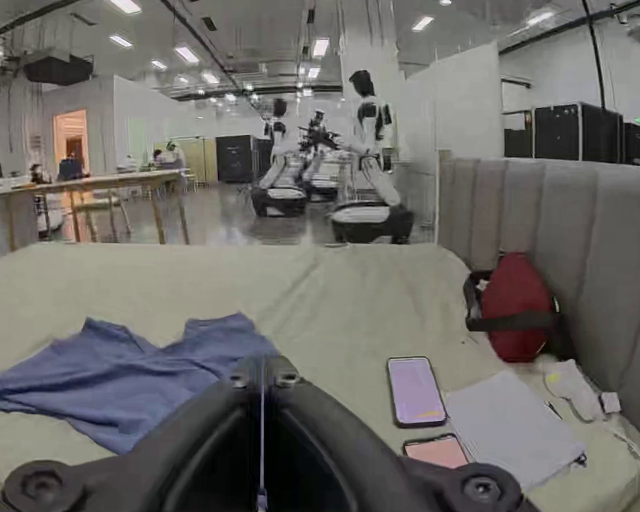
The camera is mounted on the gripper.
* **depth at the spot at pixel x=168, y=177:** 1.97 m
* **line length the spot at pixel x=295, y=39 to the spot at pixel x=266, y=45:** 0.86 m
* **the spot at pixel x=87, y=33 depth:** 5.54 m
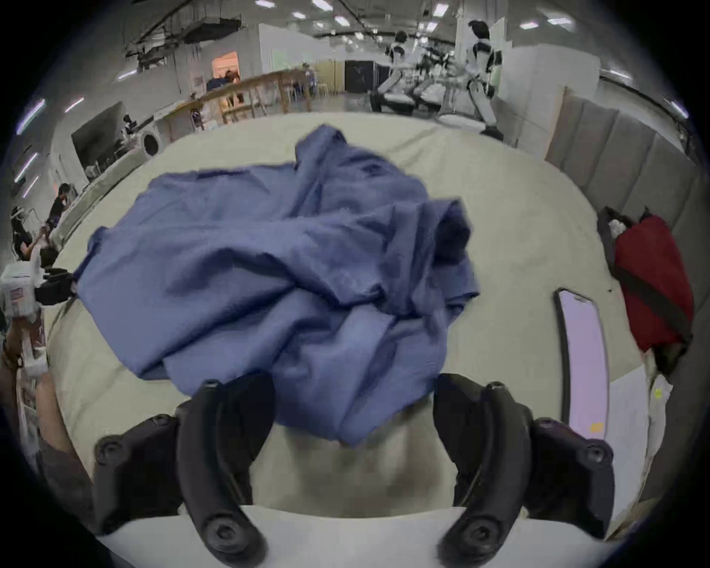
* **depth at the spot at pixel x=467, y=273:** 0.15 m
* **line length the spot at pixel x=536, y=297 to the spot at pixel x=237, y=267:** 0.30 m
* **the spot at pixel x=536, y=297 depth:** 0.15 m
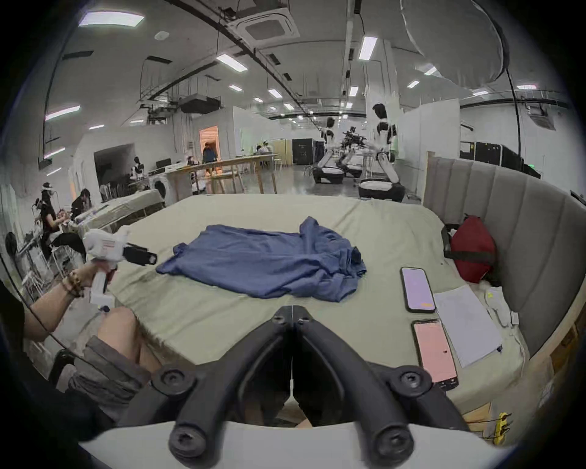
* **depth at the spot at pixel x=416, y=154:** 2.45 m
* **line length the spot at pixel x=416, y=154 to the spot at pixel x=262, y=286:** 3.51 m
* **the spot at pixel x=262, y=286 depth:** 0.40 m
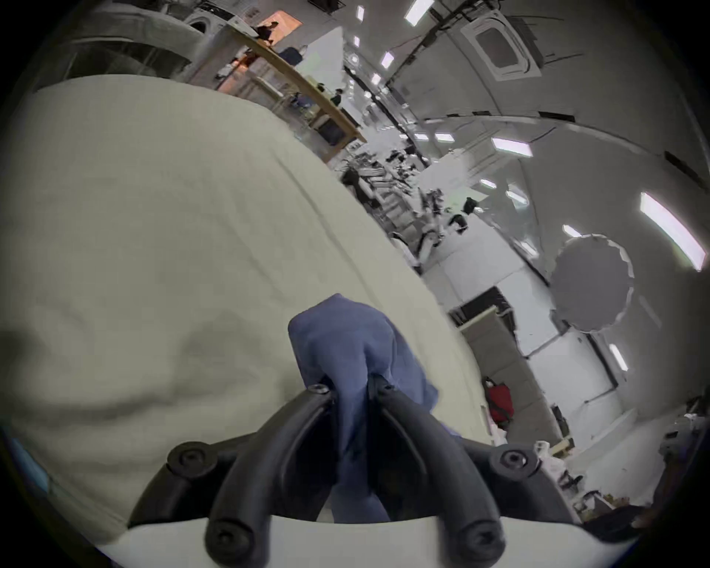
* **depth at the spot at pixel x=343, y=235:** 0.54 m
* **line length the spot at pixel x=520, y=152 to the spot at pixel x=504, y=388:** 4.36 m
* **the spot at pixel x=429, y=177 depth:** 5.20 m
